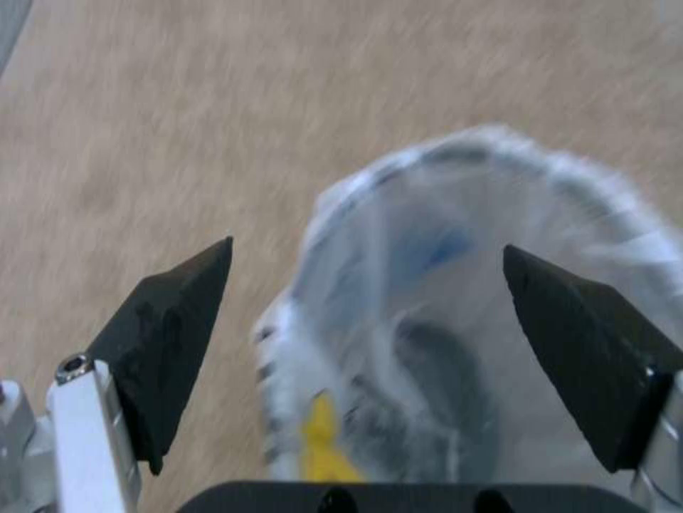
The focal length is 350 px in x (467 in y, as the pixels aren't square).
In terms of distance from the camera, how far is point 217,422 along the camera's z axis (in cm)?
46.1

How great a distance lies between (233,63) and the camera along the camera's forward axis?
635 mm

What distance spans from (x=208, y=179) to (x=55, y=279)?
26.6 cm

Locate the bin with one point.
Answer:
(455, 214)

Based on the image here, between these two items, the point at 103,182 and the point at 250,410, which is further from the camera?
the point at 103,182

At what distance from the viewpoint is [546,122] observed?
0.54 m

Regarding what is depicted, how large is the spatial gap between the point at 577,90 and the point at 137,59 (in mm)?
786

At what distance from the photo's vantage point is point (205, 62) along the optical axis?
2.110 feet

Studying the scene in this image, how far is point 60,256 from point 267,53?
0.43 m

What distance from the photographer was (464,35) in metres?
0.60

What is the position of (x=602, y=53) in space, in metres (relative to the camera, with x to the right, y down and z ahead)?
(0.433, -0.256, 0.563)

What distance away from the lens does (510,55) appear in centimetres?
57.9

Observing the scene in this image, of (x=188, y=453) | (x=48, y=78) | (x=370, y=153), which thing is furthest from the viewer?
(x=48, y=78)

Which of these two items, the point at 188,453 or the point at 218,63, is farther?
the point at 218,63

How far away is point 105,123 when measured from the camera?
625 mm

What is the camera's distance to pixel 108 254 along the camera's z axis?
0.55 metres

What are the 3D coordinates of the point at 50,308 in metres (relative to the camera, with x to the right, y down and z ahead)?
(-0.448, 0.055, 0.527)

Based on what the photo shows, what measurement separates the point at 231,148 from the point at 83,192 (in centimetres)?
26.2
